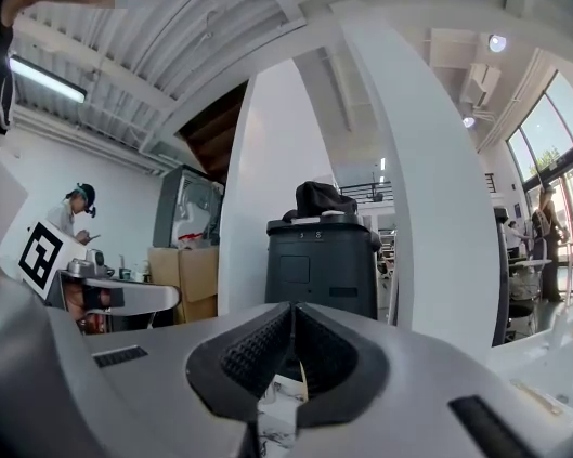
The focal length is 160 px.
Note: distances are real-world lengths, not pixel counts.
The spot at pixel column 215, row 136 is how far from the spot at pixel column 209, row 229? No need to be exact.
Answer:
It's about 124 cm.
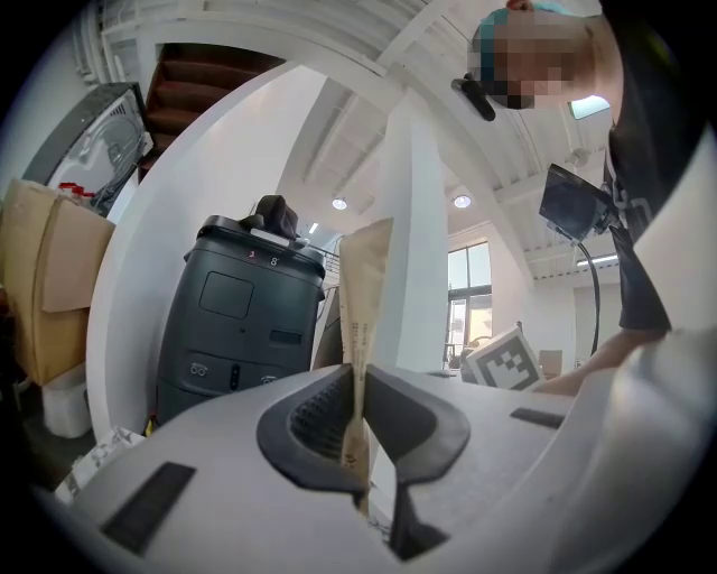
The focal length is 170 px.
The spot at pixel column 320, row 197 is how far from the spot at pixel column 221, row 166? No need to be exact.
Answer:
It's about 602 cm.
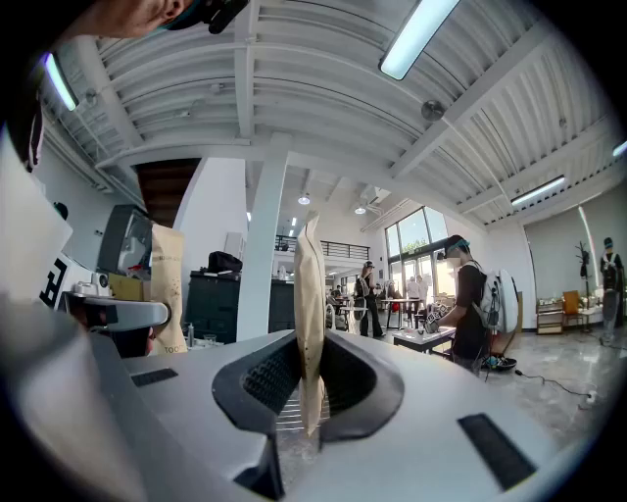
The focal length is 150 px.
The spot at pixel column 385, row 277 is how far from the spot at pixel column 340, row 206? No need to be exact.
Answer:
It's about 427 cm.
